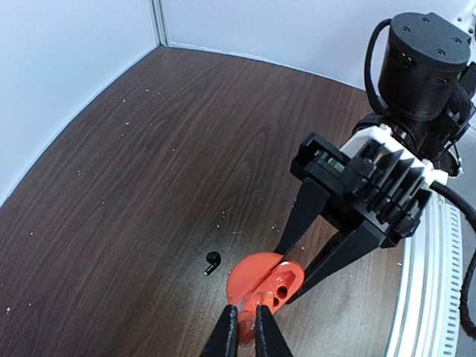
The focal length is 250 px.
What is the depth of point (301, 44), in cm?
55.9
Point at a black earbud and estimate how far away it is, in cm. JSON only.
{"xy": [213, 260], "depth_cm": 30.6}
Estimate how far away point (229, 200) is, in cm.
36.4
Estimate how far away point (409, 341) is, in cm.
24.3
